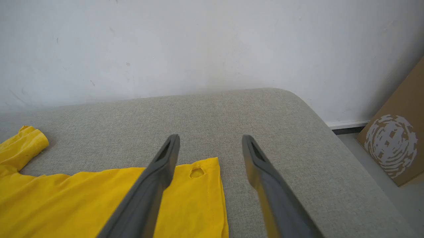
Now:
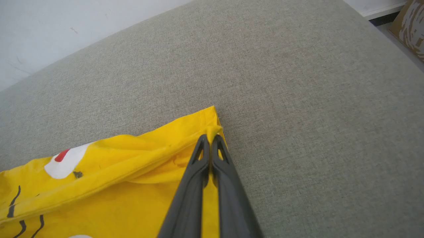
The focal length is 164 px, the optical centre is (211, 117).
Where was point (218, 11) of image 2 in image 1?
[231, 112]
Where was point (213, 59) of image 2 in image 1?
[225, 159]
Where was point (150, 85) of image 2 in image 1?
hidden
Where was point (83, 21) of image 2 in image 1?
[103, 78]
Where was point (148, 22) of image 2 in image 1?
[168, 102]
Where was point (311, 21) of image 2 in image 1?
[305, 143]
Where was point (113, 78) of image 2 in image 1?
[125, 152]
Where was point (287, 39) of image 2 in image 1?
[287, 155]
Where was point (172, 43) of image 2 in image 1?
[189, 131]
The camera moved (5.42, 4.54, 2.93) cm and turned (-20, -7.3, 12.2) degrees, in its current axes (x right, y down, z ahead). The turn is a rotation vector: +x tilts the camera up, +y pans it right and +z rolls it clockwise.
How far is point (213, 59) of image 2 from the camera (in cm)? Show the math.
In image 1: (225, 159)
Lens distortion: small
Corrected for the turn = (225, 159) rotated by (20, 7.3, -12.2) degrees = (248, 95)
Parallax in y = 95 - 59 = 36 px
Pixels from centre = 95 - 117 = -22 px
Depth = (focal length * move down - pixels from centre * move ahead) / parallax = (164 * 4.54 - (-22) * 2.93) / 36 = (744.56 - (-64.46)) / 36 = 809.02 / 36 = 22.5 cm
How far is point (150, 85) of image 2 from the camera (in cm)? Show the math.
In image 1: hidden, so can't triangulate
Depth by eye ≈ 22.2 cm
